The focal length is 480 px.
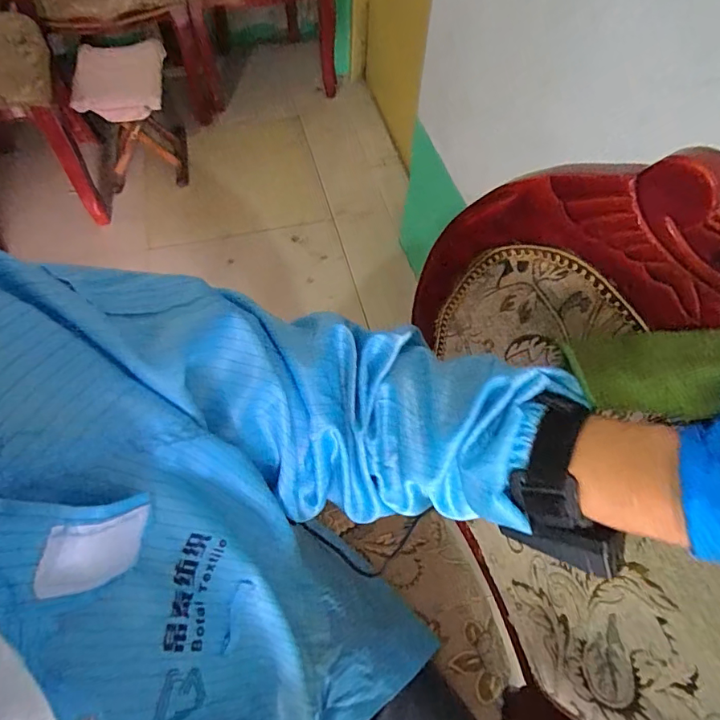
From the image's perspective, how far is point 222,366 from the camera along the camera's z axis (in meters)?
0.235

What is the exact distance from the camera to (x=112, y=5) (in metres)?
1.600

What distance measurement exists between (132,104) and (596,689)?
1.753m

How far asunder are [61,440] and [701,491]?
10.53 inches

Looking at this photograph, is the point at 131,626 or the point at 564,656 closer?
the point at 131,626

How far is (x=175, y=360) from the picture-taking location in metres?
0.200

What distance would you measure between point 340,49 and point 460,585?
2386 mm

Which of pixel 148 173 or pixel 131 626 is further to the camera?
pixel 148 173

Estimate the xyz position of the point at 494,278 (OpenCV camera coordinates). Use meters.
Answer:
(0.108, -0.065, 0.383)

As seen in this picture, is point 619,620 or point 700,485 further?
point 619,620

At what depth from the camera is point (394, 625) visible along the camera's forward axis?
0.521 metres

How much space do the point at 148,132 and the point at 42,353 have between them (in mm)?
1793

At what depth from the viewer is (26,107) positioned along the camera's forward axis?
125.2 cm

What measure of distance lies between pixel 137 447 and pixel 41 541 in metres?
0.049

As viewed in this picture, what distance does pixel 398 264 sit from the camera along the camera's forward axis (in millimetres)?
1597

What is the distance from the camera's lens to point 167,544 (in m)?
0.198

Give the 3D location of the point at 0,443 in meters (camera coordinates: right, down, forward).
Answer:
(-0.117, 0.027, 0.156)

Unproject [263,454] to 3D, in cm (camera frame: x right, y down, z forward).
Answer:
(-5.5, 5.4, 27.2)

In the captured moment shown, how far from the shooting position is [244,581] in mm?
228

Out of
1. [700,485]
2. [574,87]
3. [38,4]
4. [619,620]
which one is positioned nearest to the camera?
[700,485]

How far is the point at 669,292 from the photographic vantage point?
0.937 feet

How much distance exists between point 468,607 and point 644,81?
118.9cm

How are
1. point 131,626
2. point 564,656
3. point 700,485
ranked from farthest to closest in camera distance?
point 564,656 > point 700,485 > point 131,626
